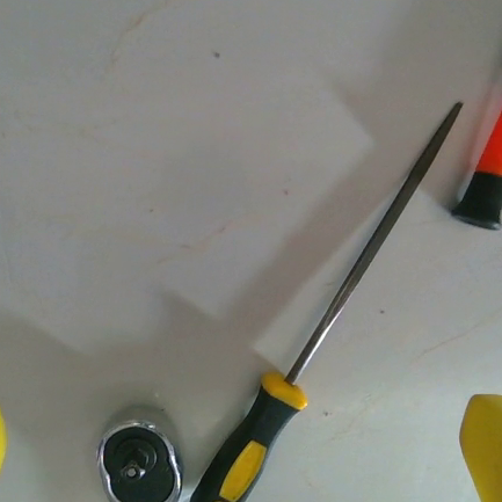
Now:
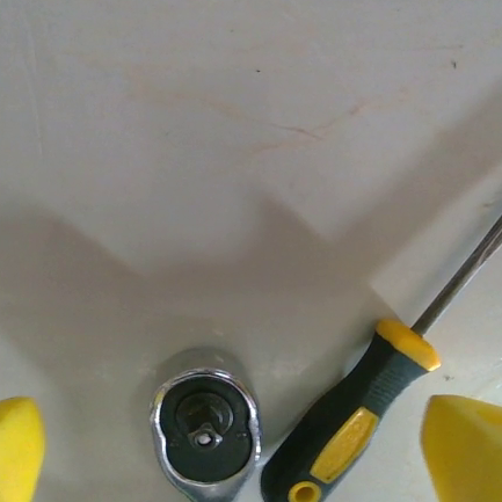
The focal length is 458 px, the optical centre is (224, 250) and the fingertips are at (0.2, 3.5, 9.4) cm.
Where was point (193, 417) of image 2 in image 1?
[126, 458]
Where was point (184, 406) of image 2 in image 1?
[120, 450]
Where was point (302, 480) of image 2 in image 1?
[214, 501]
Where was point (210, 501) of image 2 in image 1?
out of view
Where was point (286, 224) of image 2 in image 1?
[185, 310]
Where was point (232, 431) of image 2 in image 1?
[157, 467]
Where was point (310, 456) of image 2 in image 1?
[218, 481]
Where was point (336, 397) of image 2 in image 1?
[236, 435]
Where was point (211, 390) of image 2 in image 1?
[138, 436]
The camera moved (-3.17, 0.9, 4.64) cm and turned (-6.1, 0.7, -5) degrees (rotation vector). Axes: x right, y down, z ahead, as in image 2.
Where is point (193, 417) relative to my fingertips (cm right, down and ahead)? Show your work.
Match in image 1: (126, 458)
Lens distortion: small
Corrected for the turn = (126, 458) rotated by (6.1, -0.7, 5) degrees = (109, 393)
Parallax in x = 109 - 193 = -84 px
Pixels from centre = 109 - 224 = -115 px
Depth = (focal length × move right - pixels from centre × move ahead) / parallax = (458 × (-3.17) - (-115) × 4.64) / (-84) = (-1451.86 - (-533.6)) / (-84) = -918.26 / (-84) = 10.9 cm
Right of the camera = (x - centre x) × depth / focal length = (193 - 224) × 10.9 / 458 = -0.7 cm
Down from the camera = (y - centre y) × depth / focal length = (417 - 250) × 10.9 / 458 = 4.0 cm
Offset = (right, down, depth) - fingertips = (-0.7, 4.0, 10.9) - (0.2, 3.5, 9.4) = (-0.9, 0.5, 1.5) cm
Between the fingers? maybe
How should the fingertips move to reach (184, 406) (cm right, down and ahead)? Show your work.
Match in image 1: (120, 450)
Lens distortion: small
Corrected for the turn = (120, 450) rotated by (6.1, -0.7, 5) degrees = (104, 385)
Parallax in x = 104 - 184 = -80 px
Pixels from centre = 104 - 224 = -120 px
Depth = (focal length × move right - pixels from centre × move ahead) / parallax = (458 × (-3.17) - (-120) × 4.64) / (-80) = (-1451.86 - (-556.8)) / (-80) = -895.06 / (-80) = 11.2 cm
Right of the camera = (x - centre x) × depth / focal length = (184 - 224) × 11.2 / 458 = -1.0 cm
Down from the camera = (y - centre y) × depth / focal length = (406 - 250) × 11.2 / 458 = 3.8 cm
Offset = (right, down, depth) - fingertips = (-1.0, 3.8, 11.2) - (0.2, 3.5, 9.4) = (-1.2, 0.3, 1.8) cm
Between the fingers? no
